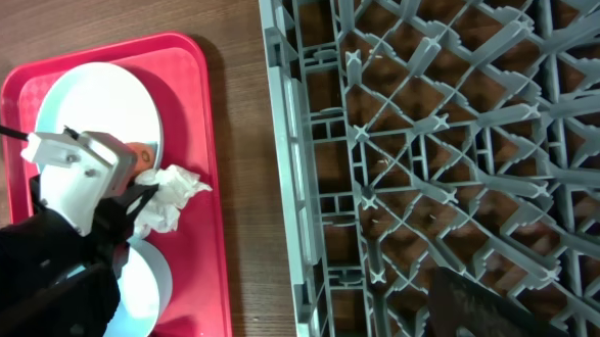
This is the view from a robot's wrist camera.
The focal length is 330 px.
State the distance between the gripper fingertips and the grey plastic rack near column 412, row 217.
25.3 cm
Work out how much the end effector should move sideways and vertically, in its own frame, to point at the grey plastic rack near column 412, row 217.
right 13.2 cm, then down 10.5 cm
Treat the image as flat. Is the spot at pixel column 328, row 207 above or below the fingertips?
above
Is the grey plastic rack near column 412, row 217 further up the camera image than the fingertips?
yes
